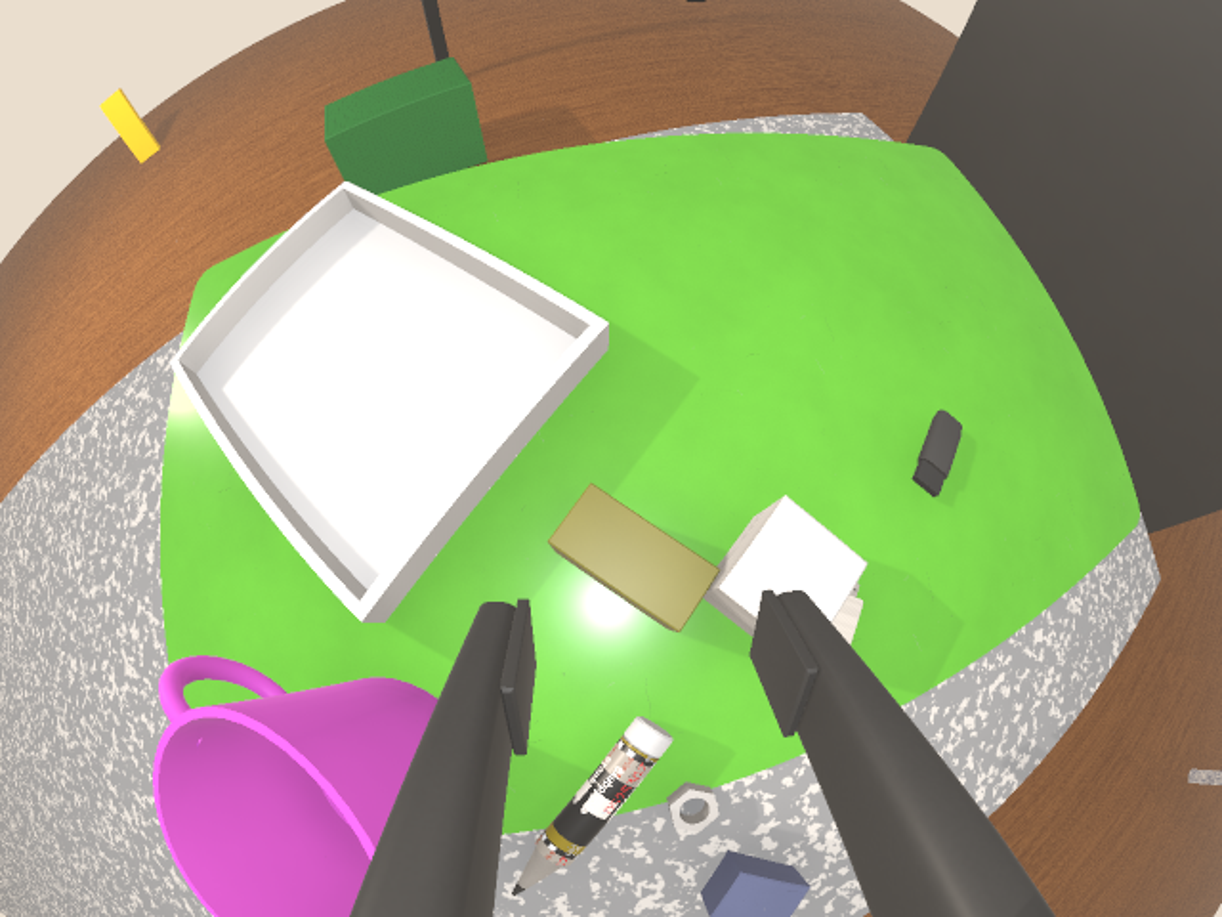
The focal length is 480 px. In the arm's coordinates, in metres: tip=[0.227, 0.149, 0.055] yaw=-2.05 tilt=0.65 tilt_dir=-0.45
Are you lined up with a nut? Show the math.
Nut: at (694, 818)
Where the gripper would land if lowered straight down: (622, 619)
Offset right in the image: about 0.029 m
Offset up in the image: about -0.092 m
Image right, in the arm's axes = (cos(yaw), sin(yaw)) = (cos(-2.05), sin(-2.05)) = (-0.461, -0.887)
Image up, in the arm's axes = (-sin(yaw), cos(yaw)) = (0.887, -0.461)
Move = offset right * image right + offset up * image up = 0.029 * (-0.461, -0.887) + (-0.092) * (0.887, -0.461) = (-0.095, 0.017) m
Target = tip + move = (0.227, 0.149) + (-0.095, 0.017) = (0.132, 0.166) m
Distance to move = sqrt((-0.095)^2 + 0.017^2) = 0.097 m
Lined up (within 0.02 m)? 0.097 >= 0.02, so no
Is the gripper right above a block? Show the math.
Block: at (632, 558)
Where the gripper would land if lowered straight down: (622, 619)
Offset right in the image: about 0.003 m
Offset up in the image: about 0.022 m
Image right, in the arm's axes = (cos(yaw), sin(yaw)) = (cos(-2.05), sin(-2.05)) = (-0.461, -0.887)
Image up, in the arm's axes = (-sin(yaw), cos(yaw)) = (0.887, -0.461)
Move = offset right * image right + offset up * image up = 0.003 * (-0.461, -0.887) + 0.022 * (0.887, -0.461) = (0.018, -0.013) m
Target = tip + move = (0.227, 0.149) + (0.018, -0.013) = (0.245, 0.136) m
Distance to move = sqrt(0.018^2 + (-0.013)^2) = 0.022 m
Lined up (within 0.02 m)? 0.022 >= 0.02, so no
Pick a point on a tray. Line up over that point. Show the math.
Tray: at (380, 386)
Where the gripper would land if lowered straight down: (622, 619)
Offset right in the image: about -0.120 m
Offset up in the image: about 0.111 m
Image right, in the arm's axes = (cos(yaw), sin(yaw)) = (cos(-2.05), sin(-2.05)) = (-0.461, -0.887)
Image up, in the arm's axes = (-sin(yaw), cos(yaw)) = (0.887, -0.461)
Move = offset right * image right + offset up * image up = -0.120 * (-0.461, -0.887) + 0.111 * (0.887, -0.461) = (0.154, 0.055) m
Target = tip + move = (0.227, 0.149) + (0.154, 0.055) = (0.381, 0.204) m
Distance to move = sqrt(0.154^2 + 0.055^2) = 0.164 m
Lined up before the move (within 0.02 m)? 0.164 >= 0.02, so no
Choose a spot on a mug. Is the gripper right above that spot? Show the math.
Mug: at (275, 791)
Where the gripper would land if lowered straight down: (622, 619)
Offset right in the image: about -0.147 m
Offset up in the image: about -0.084 m
Image right, in the arm's axes = (cos(yaw), sin(yaw)) = (cos(-2.05), sin(-2.05)) = (-0.461, -0.887)
Image up, in the arm's axes = (-sin(yaw), cos(yaw)) = (0.887, -0.461)
Move = offset right * image right + offset up * image up = -0.147 * (-0.461, -0.887) + (-0.084) * (0.887, -0.461) = (-0.007, 0.169) m
Target = tip + move = (0.227, 0.149) + (-0.007, 0.169) = (0.220, 0.318) m
Distance to move = sqrt((-0.007)^2 + 0.169^2) = 0.169 m
Lined up (within 0.02 m)? 0.169 >= 0.02, so no
